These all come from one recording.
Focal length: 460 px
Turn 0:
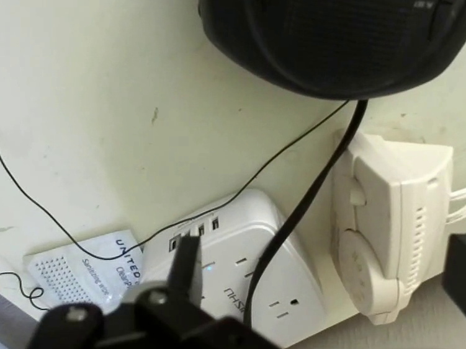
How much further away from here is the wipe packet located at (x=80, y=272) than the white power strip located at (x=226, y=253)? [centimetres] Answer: The depth of the wipe packet located at (x=80, y=272) minus the depth of the white power strip located at (x=226, y=253) comes out to 4.4cm.
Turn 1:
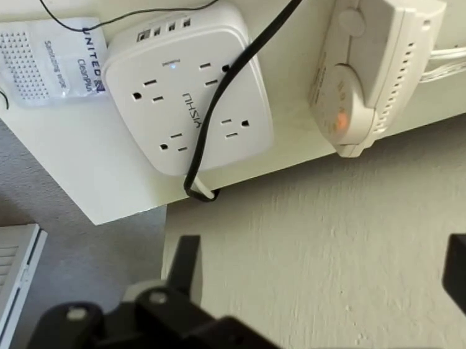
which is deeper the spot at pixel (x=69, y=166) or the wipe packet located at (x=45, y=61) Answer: Comparing how far the spot at pixel (x=69, y=166) and the wipe packet located at (x=45, y=61) are from the camera, the farther is the spot at pixel (x=69, y=166).
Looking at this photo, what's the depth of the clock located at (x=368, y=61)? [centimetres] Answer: The camera sees the clock located at (x=368, y=61) at a depth of 27.7cm.
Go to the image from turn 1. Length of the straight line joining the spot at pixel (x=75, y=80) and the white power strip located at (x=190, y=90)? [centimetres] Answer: The distance from the spot at pixel (x=75, y=80) to the white power strip located at (x=190, y=90) is 9.4cm.
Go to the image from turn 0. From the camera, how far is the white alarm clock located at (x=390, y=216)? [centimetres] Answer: The scene depth at the white alarm clock located at (x=390, y=216) is 23.7cm.
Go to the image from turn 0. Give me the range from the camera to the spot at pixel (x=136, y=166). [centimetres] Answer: The distance between the camera and the spot at pixel (x=136, y=166) comes out to 28.4cm.
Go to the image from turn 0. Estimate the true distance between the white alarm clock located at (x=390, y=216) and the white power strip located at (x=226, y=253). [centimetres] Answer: A straight line from the white alarm clock located at (x=390, y=216) to the white power strip located at (x=226, y=253) would be 9.8cm long.
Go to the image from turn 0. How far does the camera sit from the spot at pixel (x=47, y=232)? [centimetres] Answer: The camera is separated from the spot at pixel (x=47, y=232) by 30.5cm.
